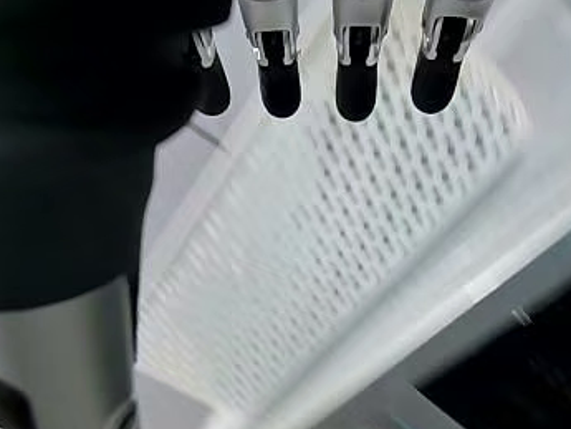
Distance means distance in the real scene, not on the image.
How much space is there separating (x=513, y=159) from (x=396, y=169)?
0.073m

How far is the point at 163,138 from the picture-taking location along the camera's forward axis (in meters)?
0.068

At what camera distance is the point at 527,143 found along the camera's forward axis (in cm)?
31.3

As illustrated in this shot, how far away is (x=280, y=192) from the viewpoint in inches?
14.63

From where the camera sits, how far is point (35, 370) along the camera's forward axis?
0.070 m

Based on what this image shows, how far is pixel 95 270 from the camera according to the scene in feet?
0.226

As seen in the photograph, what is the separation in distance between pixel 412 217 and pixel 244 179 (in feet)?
0.401

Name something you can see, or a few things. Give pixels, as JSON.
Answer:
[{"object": "basket wall", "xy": [356, 232]}]

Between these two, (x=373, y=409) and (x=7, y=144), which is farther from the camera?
(x=373, y=409)

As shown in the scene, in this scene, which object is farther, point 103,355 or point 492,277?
point 492,277

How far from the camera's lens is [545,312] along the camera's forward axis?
0.259m

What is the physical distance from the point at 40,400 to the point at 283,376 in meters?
0.390

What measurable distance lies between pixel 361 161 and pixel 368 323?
0.395 ft

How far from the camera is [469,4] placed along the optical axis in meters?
0.127

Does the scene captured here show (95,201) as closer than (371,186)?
Yes

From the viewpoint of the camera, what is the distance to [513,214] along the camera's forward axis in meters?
0.267

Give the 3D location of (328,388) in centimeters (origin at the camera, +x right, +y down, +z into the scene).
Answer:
(3.1, 12.7, 36.9)

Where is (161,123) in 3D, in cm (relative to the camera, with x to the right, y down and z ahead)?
(-1.5, -1.1, 6.5)
